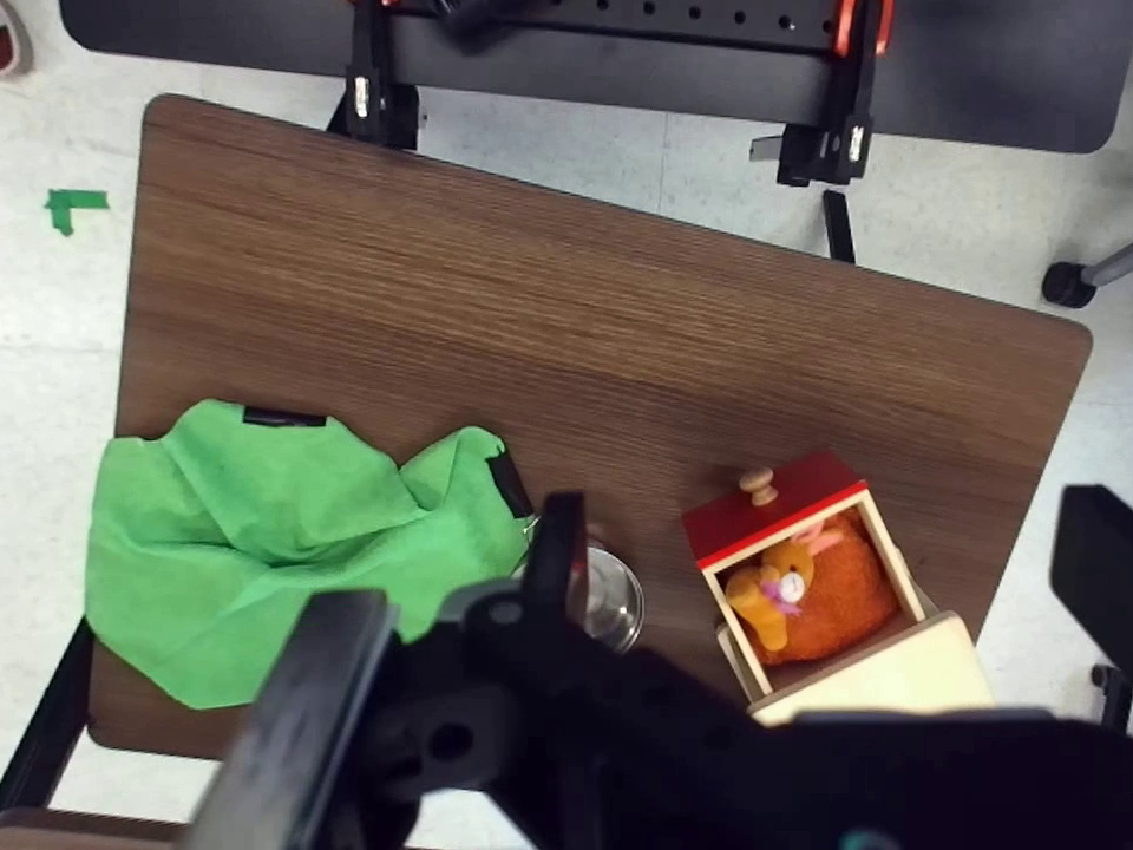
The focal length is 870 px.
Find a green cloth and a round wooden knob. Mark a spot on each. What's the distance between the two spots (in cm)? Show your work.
Green cloth: pixel (250, 515), depth ~ 56.4 cm
Round wooden knob: pixel (759, 479), depth ~ 57.7 cm
Difference across the image ~ 33.3 cm
Depth difference = 57.7 - 56.4 = 1.3 cm
Total distance = sqrt(difference across the image**2 + depth difference**2) = sqrt(33.3**2 + 1.3**2) = 33.3 cm
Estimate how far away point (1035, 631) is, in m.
1.440
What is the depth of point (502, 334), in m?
0.562
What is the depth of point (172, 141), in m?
0.509
